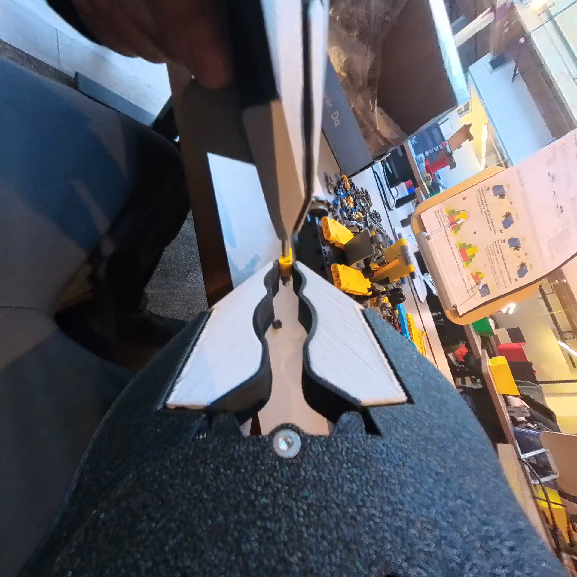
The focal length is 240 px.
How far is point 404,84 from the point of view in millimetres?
429

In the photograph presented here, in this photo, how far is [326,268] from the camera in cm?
21.6

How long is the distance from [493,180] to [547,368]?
20.958ft

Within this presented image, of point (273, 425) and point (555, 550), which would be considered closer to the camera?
point (273, 425)

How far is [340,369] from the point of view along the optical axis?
0.073 meters

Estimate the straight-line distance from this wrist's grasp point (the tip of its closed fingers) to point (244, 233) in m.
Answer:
0.060

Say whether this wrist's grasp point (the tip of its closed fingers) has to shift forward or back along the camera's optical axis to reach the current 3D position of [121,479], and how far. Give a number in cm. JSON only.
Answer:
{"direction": "back", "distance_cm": 10.4}

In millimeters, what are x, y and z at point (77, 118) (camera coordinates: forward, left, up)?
(223, 194, 156)

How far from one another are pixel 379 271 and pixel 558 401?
712.7 centimetres

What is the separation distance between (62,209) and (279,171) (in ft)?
0.671

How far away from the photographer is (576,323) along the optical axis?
4.659m

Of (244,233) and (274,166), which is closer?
(274,166)

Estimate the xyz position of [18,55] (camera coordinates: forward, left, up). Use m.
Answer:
(0.689, 0.769, 0.664)

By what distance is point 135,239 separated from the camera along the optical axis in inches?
11.46

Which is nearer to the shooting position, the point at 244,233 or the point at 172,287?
the point at 244,233

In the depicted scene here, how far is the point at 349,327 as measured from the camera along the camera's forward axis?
0.288 ft

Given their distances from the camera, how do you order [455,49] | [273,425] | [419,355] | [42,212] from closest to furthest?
[419,355], [273,425], [42,212], [455,49]

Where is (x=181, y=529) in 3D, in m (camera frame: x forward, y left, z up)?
(0.040, 0.018, -0.040)

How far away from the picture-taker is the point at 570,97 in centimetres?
434.5

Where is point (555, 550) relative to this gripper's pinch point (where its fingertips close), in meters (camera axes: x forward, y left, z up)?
(0.371, -0.578, -0.581)

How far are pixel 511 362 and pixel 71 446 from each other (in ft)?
13.074

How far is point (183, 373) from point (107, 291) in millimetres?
270

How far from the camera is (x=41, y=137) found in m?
0.194

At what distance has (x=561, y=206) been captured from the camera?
1.929 feet

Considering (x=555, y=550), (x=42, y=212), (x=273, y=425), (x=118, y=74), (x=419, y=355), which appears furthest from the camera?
(x=118, y=74)

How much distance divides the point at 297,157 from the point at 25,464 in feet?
0.704

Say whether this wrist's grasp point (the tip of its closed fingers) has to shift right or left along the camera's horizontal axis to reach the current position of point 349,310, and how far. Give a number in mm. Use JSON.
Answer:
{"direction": "right", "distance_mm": 25}
